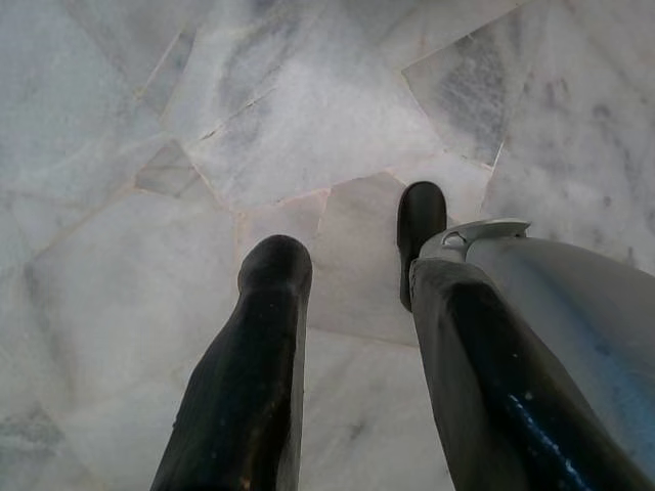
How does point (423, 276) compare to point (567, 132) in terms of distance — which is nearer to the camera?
point (423, 276)

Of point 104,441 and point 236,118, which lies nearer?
point 236,118

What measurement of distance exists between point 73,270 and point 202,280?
20.6 centimetres

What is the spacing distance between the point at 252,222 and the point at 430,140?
0.283m

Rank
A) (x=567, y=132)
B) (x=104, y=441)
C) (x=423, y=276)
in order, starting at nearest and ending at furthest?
(x=423, y=276), (x=567, y=132), (x=104, y=441)

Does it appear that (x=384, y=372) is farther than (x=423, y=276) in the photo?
Yes

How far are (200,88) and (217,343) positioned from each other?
2.004ft

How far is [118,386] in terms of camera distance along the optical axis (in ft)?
2.168

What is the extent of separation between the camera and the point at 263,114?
23.58 inches

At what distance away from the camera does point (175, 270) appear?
0.633 metres

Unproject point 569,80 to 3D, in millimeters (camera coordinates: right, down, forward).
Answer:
(331, -229, 578)

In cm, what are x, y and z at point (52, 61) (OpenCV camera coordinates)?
(-41.3, -27.0, 61.0)

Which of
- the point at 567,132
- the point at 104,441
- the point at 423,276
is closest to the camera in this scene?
the point at 423,276

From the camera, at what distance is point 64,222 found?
2.083ft

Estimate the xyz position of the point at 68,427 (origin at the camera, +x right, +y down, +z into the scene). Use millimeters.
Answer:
(-431, 298, 674)

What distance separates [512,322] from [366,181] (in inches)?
21.44

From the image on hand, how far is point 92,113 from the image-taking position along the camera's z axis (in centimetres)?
61.4

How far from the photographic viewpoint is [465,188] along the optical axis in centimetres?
59.6

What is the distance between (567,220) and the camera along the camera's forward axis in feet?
1.959

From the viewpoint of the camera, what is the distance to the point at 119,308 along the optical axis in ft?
2.119

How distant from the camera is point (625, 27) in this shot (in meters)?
0.569

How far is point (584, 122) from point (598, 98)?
0.036 metres

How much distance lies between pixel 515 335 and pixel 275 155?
56.9 centimetres
